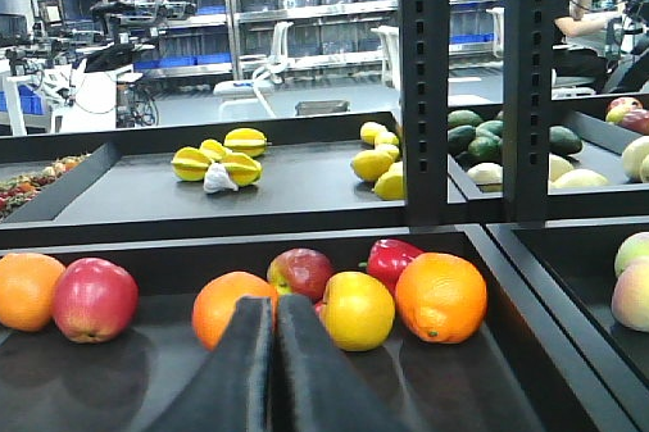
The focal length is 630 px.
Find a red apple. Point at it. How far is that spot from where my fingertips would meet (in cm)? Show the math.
Where the fingertips would meet: at (273, 342), depth ≈ 12.0 cm
Red apple: at (96, 292), depth ≈ 71.3 cm
Ahead = object depth − fingertip depth = 71.3 − 12.0 = 59.3 cm
Right of the fingertips ≈ -19.8 cm
Down from the fingertips ≈ 9.2 cm
Distance = √(ahead² + right² + down²) = √(59.3² + (-19.8)² + 9.2²) = 63.2 cm
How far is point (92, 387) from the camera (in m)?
0.66
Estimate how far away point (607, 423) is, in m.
0.45
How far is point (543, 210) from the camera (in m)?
0.81
